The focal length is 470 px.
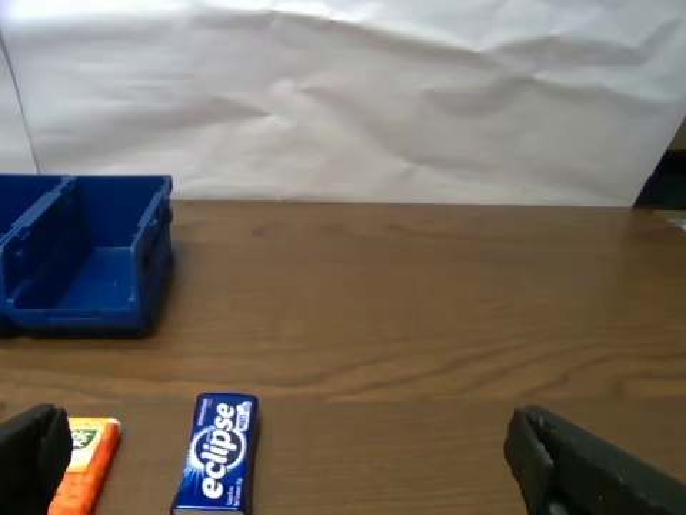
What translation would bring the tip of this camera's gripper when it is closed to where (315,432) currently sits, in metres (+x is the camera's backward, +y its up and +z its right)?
(-0.202, -0.082, -0.008)

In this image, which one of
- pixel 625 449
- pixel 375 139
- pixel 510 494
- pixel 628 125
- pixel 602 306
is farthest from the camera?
pixel 628 125

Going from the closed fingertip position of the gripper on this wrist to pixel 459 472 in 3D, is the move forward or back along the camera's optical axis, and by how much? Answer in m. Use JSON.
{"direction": "forward", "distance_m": 0.189}

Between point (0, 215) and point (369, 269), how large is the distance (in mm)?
378

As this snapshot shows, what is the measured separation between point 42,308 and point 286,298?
205mm

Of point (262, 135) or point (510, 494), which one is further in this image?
point (262, 135)

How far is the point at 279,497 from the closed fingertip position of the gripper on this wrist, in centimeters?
19.3

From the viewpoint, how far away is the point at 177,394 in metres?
0.315

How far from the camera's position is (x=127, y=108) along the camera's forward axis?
529 mm

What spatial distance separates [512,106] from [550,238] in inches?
6.61

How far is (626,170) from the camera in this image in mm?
670

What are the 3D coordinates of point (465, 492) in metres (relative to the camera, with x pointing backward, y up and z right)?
(-0.277, -0.136, 0.070)

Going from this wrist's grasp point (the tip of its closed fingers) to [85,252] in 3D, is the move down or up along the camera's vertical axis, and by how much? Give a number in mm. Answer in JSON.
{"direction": "up", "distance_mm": 37}

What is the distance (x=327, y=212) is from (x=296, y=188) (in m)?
0.054

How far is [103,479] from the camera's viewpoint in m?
0.248

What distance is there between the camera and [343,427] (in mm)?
307

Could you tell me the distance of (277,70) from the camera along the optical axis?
534 millimetres

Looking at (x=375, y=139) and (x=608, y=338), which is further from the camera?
(x=375, y=139)

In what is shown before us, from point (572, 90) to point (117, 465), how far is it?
624 millimetres

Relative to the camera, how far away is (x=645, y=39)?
584mm

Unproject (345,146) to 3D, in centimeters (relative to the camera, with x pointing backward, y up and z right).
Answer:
(-59.3, 13.9, 0.1)

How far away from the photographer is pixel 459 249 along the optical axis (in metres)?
0.543

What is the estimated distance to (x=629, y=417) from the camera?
34.4 centimetres

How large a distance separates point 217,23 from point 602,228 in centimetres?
52.8

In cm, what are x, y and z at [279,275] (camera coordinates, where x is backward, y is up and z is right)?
(-46.3, -1.8, -6.4)

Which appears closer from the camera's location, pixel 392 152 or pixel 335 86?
pixel 335 86

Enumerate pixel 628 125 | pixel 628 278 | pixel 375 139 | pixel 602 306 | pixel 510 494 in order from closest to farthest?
1. pixel 510 494
2. pixel 602 306
3. pixel 628 278
4. pixel 375 139
5. pixel 628 125
